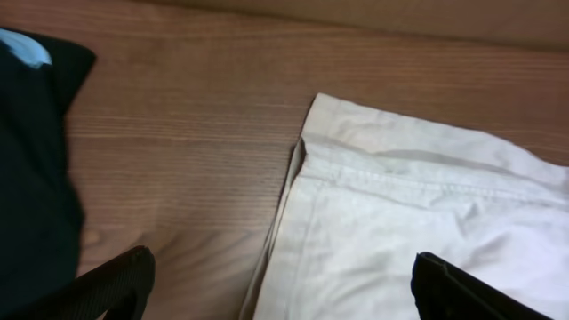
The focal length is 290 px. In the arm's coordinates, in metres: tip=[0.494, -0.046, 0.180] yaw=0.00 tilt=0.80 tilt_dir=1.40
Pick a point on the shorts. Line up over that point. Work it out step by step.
Shorts: pixel (418, 221)
Going straight down, the gripper lands at: (249, 260)
Offset right in the picture ≈ 0.176 m
Offset up in the picture ≈ 0.039 m
Picture right, in the arm's axes = (cos(yaw), sin(yaw)) = (cos(0.00), sin(0.00)) = (1.000, 0.000)
Picture up, in the arm's axes = (-sin(yaw), cos(yaw)) = (0.000, 1.000)
Move = offset right × picture right + offset up × picture up = 0.176 × (1.000, 0.000) + 0.039 × (0.000, 1.000) = (0.176, 0.039) m
Goal = tip + move = (0.494, -0.046) + (0.176, 0.039) = (0.670, -0.007) m
Length of the move = √(0.176² + 0.039²) = 0.180 m
Lined up already (within 0.02 m)? 0.180 ≥ 0.02, so no
